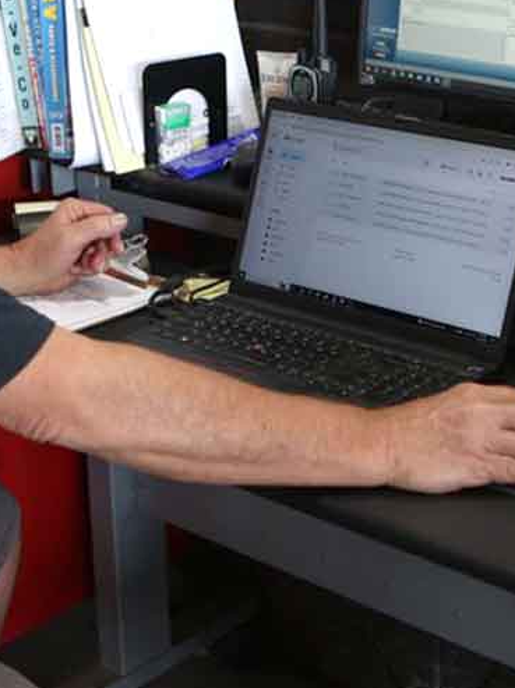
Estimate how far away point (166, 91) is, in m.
2.064
